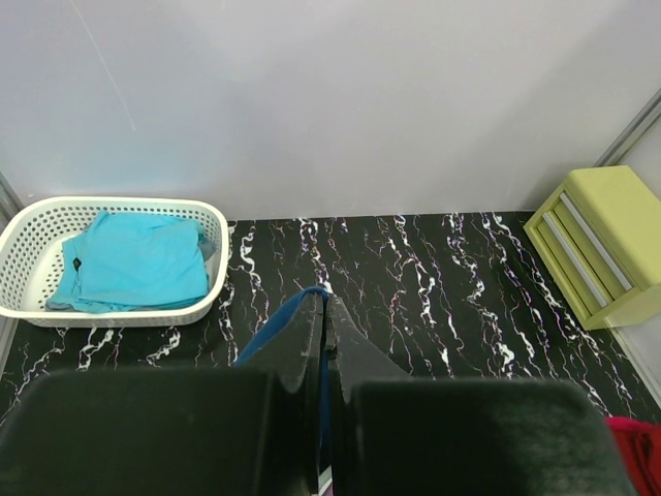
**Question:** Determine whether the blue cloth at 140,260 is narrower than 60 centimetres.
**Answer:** Yes.

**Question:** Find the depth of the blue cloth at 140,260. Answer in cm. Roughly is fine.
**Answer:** 68 centimetres.

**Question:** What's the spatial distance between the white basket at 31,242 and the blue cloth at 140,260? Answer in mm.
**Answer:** 197 millimetres.

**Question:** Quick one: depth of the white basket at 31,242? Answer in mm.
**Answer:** 686 millimetres.

